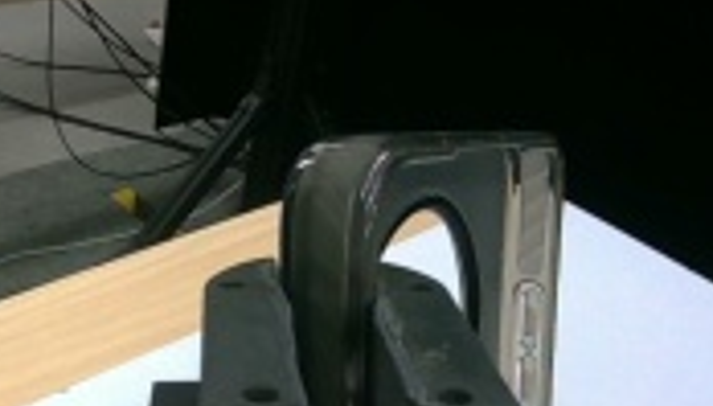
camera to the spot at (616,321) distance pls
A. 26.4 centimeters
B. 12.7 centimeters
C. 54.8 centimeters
C
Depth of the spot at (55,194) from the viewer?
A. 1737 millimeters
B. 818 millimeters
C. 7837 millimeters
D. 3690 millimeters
A
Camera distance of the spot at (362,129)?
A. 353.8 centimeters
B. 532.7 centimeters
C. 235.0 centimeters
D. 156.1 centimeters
D
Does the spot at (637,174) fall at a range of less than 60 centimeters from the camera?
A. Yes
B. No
B
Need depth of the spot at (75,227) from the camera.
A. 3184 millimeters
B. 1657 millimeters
B
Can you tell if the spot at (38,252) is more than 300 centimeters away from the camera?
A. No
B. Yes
A
